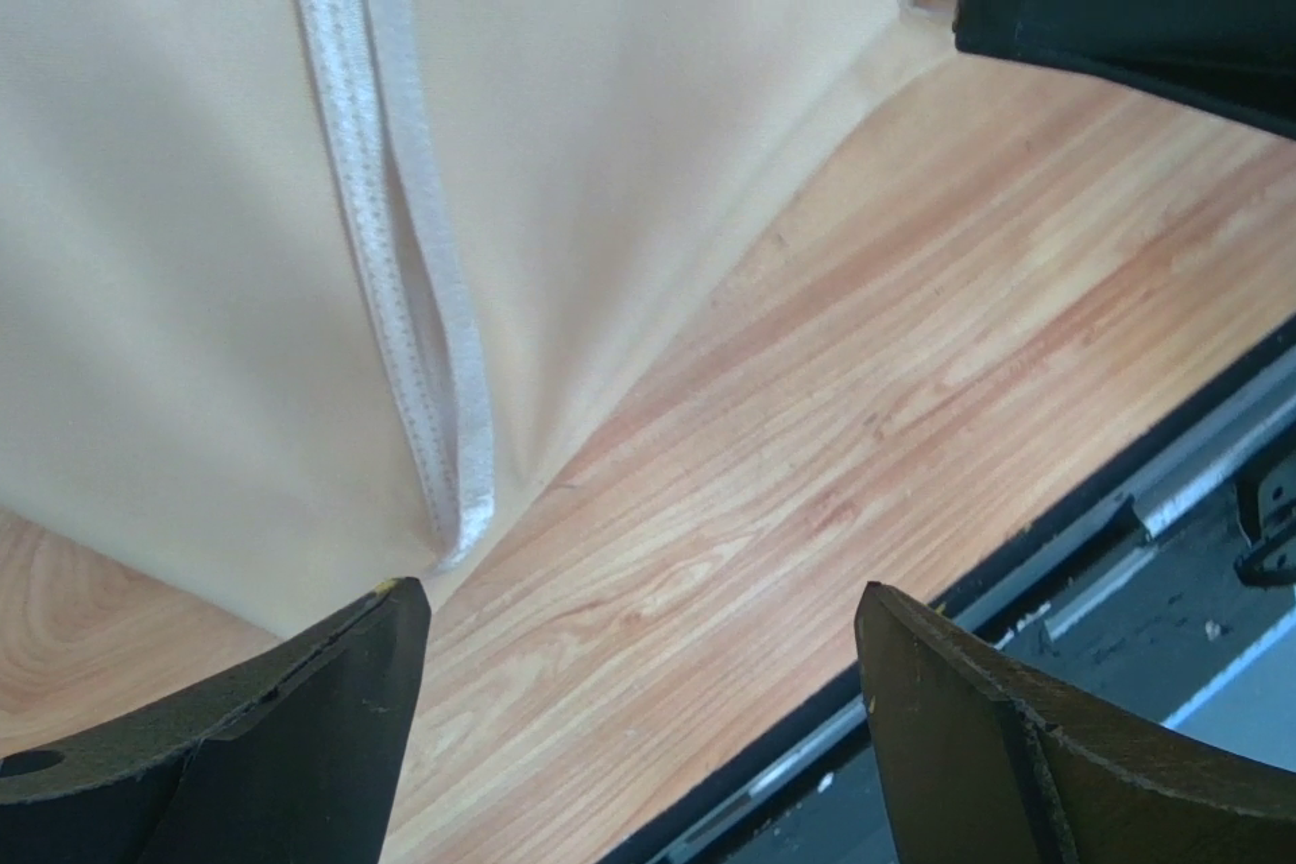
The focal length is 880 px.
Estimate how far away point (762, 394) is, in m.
0.242
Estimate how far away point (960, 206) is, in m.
0.244
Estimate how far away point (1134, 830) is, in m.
0.065
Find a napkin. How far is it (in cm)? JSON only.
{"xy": [31, 262], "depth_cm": 16.3}
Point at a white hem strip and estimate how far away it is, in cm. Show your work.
Pixel: (421, 325)
Endpoints: (359, 288), (460, 267)
Apparent span = √((460 - 359)² + (288 - 267)²) = 103 px
Physical span ≈ 2.2 cm
Distance from the camera = focal length × physical span / apparent span = 880 × 2.2 / 103 = 18.8 cm
